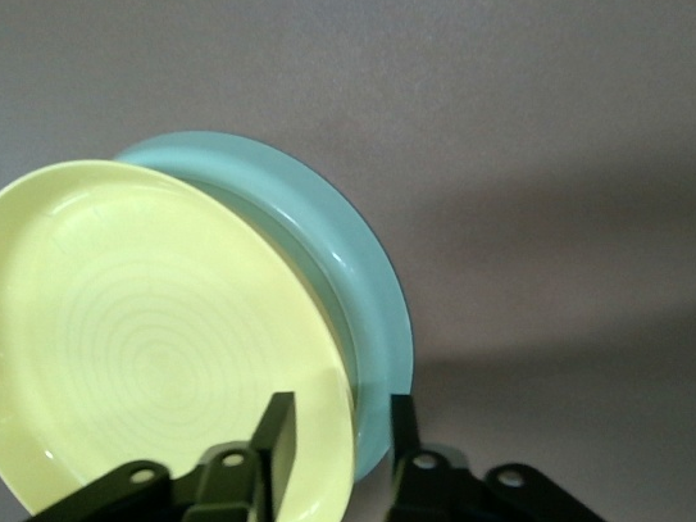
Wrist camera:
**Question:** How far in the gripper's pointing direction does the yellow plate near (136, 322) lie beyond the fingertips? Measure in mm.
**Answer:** about 55 mm

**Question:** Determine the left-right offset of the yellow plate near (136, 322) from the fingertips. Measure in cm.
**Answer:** 9.4 cm to the left

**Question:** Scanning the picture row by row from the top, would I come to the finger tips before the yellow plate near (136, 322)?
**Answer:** no

